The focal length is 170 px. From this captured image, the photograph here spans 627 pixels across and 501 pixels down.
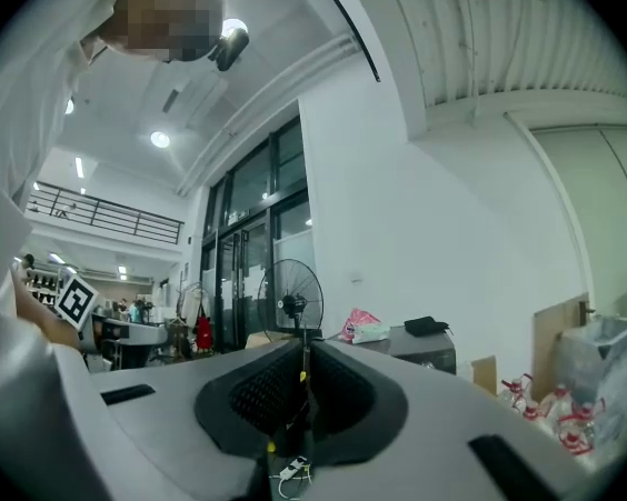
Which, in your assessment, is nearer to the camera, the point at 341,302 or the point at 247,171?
the point at 341,302

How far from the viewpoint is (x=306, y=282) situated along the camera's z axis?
1655 mm

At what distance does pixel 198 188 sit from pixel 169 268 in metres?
2.788

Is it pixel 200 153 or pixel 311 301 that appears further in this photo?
pixel 200 153

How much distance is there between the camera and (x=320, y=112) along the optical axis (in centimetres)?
209.6

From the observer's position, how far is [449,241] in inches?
42.54

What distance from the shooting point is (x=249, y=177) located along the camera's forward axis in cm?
344.2

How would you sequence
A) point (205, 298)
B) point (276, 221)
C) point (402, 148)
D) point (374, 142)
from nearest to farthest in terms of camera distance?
point (402, 148) < point (374, 142) < point (276, 221) < point (205, 298)

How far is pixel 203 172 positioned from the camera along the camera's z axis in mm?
4031

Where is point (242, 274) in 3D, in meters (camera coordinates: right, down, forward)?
(-1.206, 0.417, 2.716)

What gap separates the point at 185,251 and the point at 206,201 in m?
1.522

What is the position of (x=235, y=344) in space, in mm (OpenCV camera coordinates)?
(-1326, 1604, 2458)

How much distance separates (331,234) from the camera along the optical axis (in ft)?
5.357

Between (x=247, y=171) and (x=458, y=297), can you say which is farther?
(x=247, y=171)

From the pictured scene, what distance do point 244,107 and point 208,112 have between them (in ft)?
3.482

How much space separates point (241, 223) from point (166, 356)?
2.922 metres

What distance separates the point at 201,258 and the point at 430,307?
4594 mm

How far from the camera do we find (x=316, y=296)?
1573mm

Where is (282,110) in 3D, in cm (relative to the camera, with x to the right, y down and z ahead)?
(-59.5, -281.0, 277.2)

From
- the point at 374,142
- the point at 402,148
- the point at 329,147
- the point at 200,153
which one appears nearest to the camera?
the point at 402,148

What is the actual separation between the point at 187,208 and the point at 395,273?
5.999m

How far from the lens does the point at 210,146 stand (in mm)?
3394

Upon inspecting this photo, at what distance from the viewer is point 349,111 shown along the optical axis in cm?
181.8
